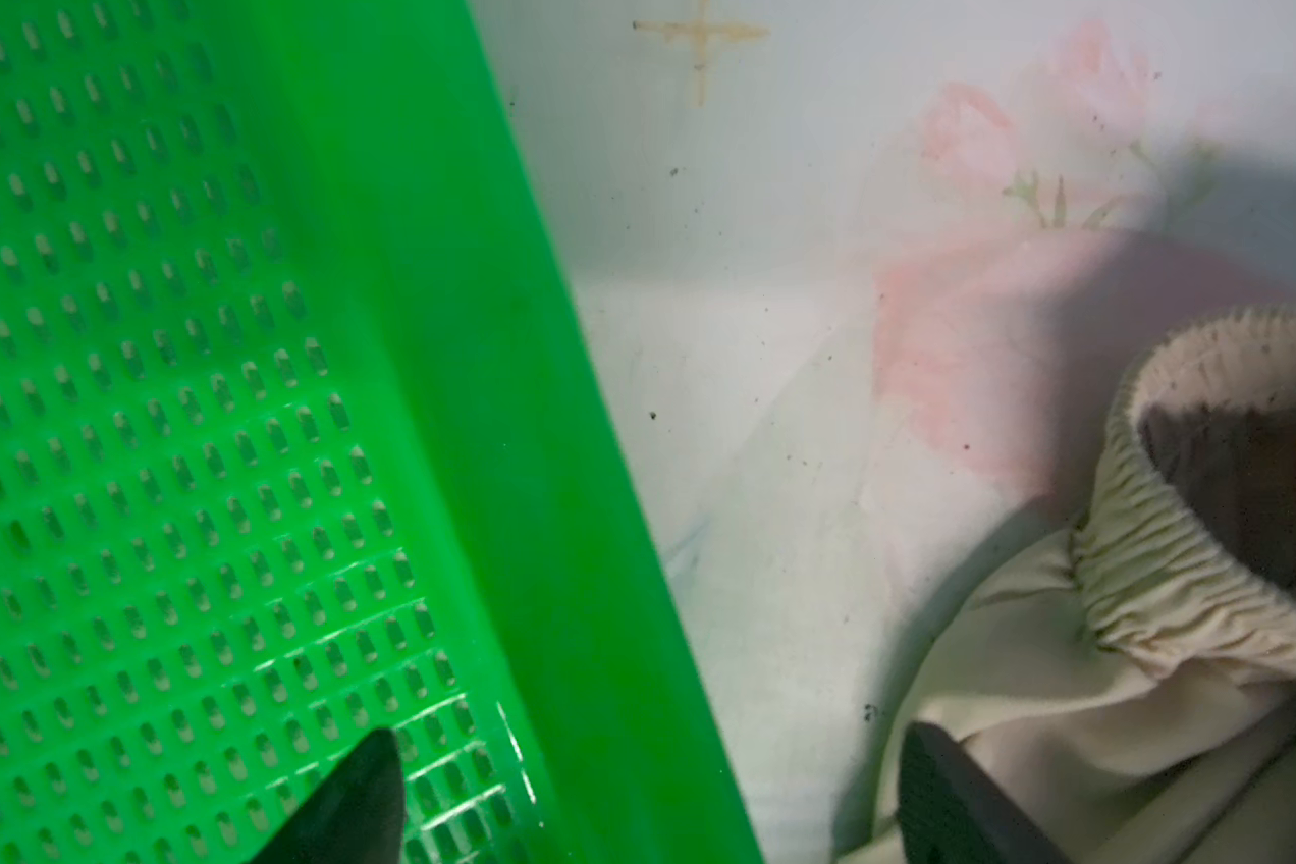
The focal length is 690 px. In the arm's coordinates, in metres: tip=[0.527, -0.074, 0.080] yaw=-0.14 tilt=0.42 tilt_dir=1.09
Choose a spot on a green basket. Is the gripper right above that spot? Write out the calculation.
Green basket: pixel (160, 476)
Where the gripper would land: (600, 572)
Gap right in the picture ≈ -0.089 m
Gap up in the picture ≈ 0.026 m
Picture right, in the arm's axes = (cos(yaw), sin(yaw)) = (cos(-0.14), sin(-0.14)) = (0.990, -0.140)
Picture up, in the arm's axes = (-sin(yaw), cos(yaw)) = (0.140, 0.990)
Move = gap right × picture right + gap up × picture up = -0.089 × (0.990, -0.140) + 0.026 × (0.140, 0.990) = (-0.084, 0.038) m
Target = tip + move = (0.527, -0.074) + (-0.084, 0.038) = (0.443, -0.036) m
Length of the move = √((-0.084)² + 0.038²) = 0.092 m
Lined up (within 0.02 m)? 0.092 ≥ 0.02, so no
